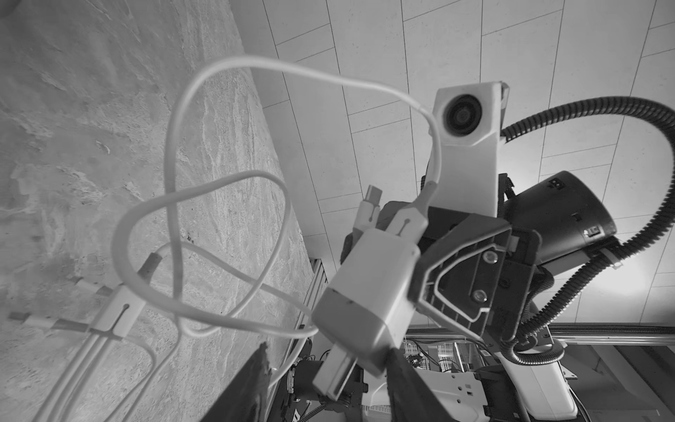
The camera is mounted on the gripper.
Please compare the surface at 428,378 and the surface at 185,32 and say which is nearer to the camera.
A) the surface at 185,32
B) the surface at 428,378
A) the surface at 185,32
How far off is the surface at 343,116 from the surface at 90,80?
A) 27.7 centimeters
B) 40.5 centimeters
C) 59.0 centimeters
B) 40.5 centimeters
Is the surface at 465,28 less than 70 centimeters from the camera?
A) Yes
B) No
A) Yes
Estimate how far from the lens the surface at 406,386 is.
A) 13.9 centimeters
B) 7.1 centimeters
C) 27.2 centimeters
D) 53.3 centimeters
B) 7.1 centimeters
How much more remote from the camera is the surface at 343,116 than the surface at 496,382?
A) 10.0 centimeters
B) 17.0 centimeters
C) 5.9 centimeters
B) 17.0 centimeters
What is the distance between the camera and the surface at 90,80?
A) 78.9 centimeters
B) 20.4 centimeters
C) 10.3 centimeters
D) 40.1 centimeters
B) 20.4 centimeters
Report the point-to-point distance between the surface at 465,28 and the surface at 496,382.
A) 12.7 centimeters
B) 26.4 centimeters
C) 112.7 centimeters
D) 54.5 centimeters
D) 54.5 centimeters
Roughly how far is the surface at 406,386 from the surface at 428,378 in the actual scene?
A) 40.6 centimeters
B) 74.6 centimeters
A) 40.6 centimeters
